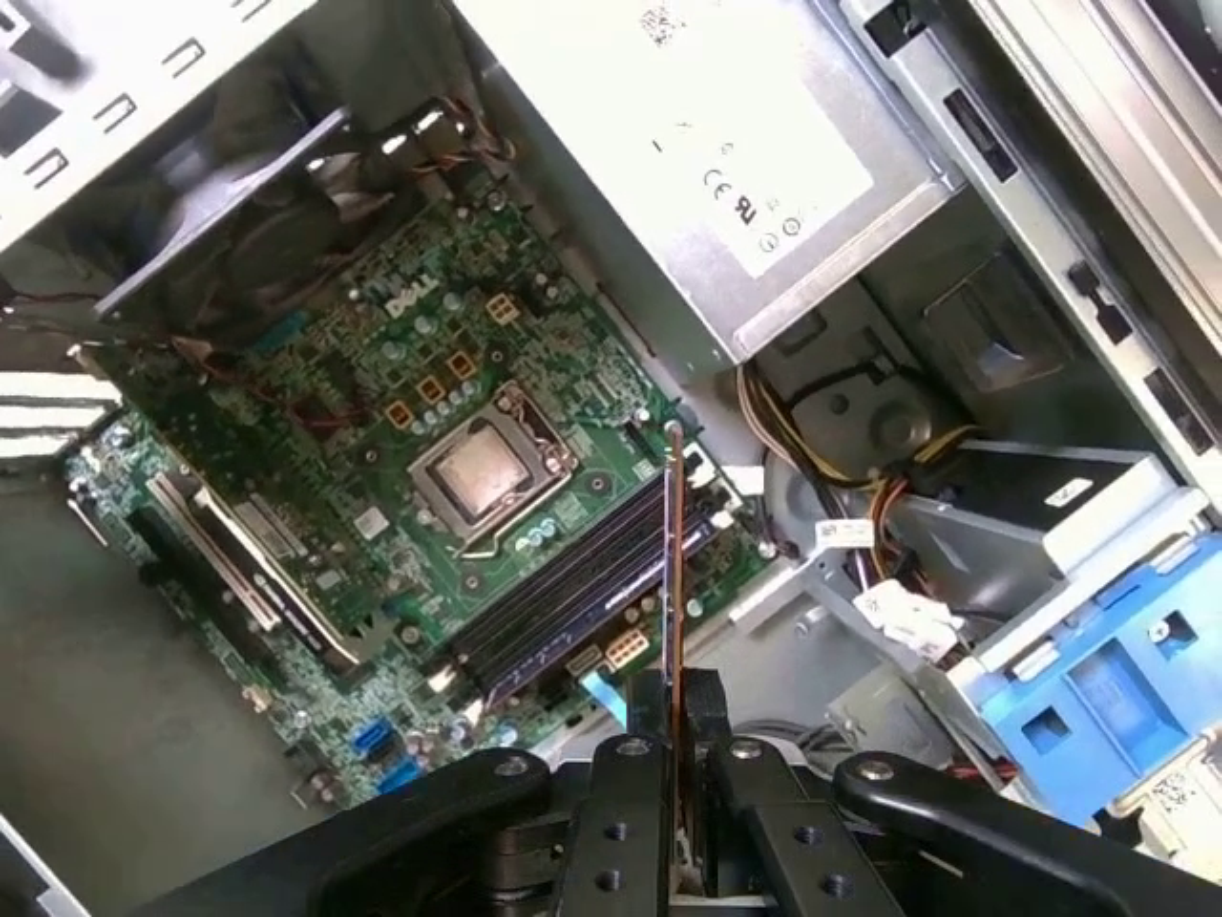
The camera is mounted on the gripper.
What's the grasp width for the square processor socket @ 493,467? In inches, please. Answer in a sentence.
To grasp the square processor socket @ 493,467, the gripper must open about 2.6 in.
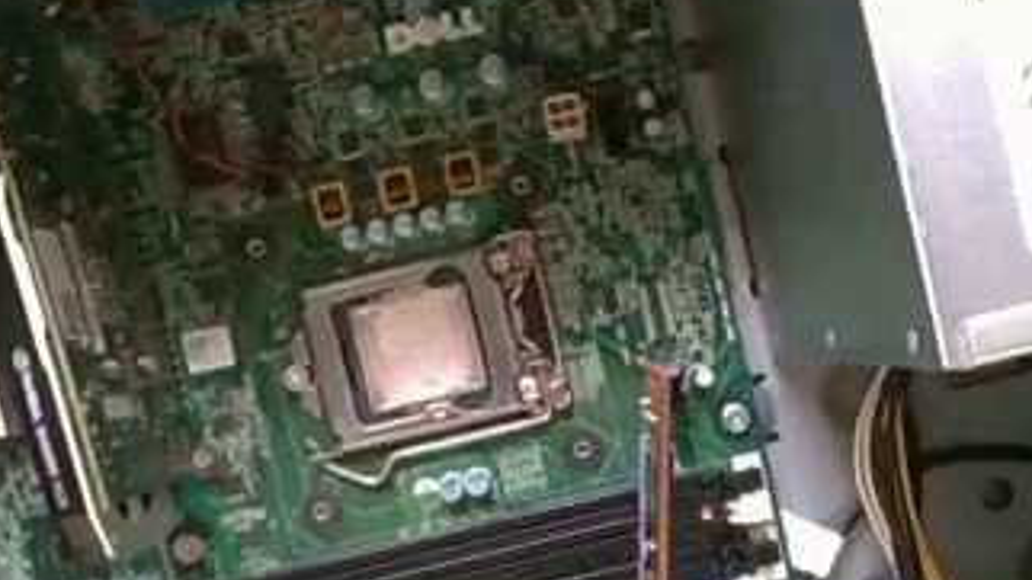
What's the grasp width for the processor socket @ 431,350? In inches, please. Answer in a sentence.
To grasp the processor socket @ 431,350, the gripper must open about 1.9 in.
